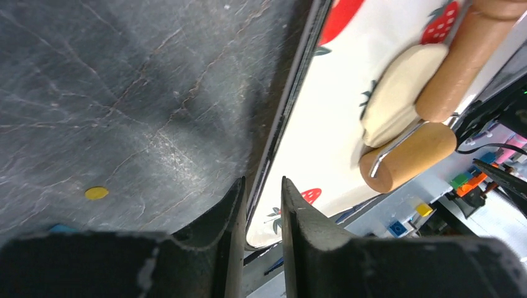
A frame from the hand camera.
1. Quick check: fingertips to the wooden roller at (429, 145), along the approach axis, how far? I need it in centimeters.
7.6 cm
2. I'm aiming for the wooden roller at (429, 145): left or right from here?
right
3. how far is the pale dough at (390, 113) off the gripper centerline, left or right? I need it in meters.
right by 0.100 m
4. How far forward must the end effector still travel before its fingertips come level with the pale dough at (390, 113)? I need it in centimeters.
7.8 cm
